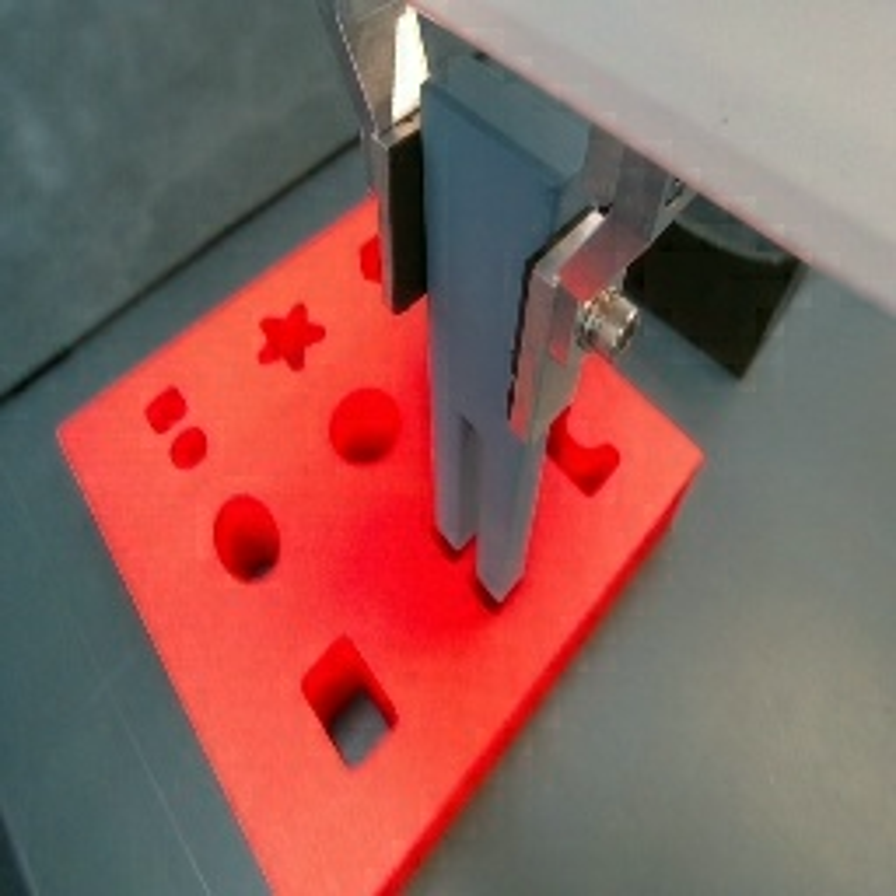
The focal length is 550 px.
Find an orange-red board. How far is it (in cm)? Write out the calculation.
Position in the image: (267, 519)
Edge pixels: (116, 385), (533, 698)
Size in pixels = √((533 - 116)² + (698 - 385)²) = 521 px
Real size ≈ 24.0 cm
Distance = focal length × real size / size in pixels = 550 × 24.0 / 521 = 25.3 cm
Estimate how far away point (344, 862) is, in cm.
19.1
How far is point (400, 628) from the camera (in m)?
0.23
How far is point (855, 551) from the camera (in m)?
0.29
